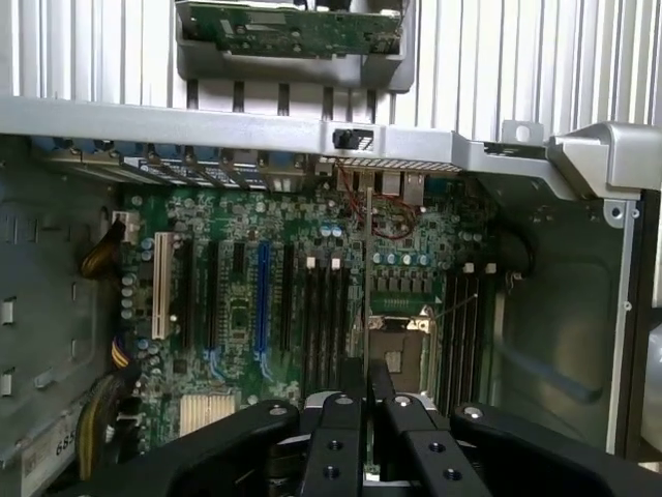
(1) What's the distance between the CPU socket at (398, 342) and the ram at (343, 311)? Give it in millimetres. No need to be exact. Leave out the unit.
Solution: 57
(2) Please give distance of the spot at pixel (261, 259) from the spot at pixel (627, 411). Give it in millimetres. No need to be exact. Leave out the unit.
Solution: 266
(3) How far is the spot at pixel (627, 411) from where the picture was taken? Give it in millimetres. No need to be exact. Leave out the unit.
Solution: 229
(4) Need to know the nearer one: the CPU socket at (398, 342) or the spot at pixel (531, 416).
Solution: spot at pixel (531, 416)
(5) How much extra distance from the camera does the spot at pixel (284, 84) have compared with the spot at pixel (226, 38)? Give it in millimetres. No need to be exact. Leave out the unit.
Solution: 49
